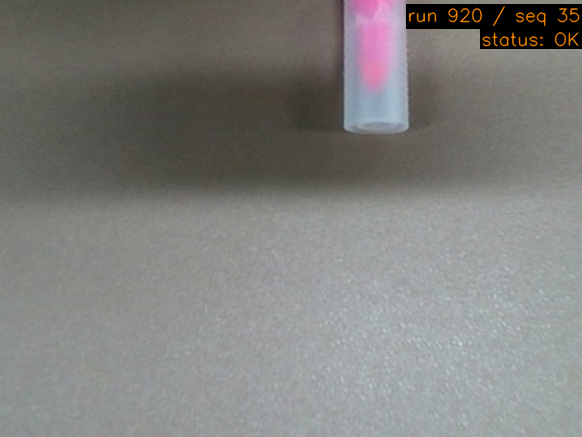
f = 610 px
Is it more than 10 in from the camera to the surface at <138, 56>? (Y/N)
N
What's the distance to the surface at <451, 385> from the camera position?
5.7 in
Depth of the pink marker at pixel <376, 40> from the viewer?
5.4 in
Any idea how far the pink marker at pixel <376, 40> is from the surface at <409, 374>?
3.1 in
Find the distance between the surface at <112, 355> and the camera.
5.9 in
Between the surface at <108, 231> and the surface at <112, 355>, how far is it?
1.2 in
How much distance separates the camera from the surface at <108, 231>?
5.9 in
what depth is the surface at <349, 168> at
5.8 in
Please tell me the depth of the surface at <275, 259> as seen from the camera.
5.8 in
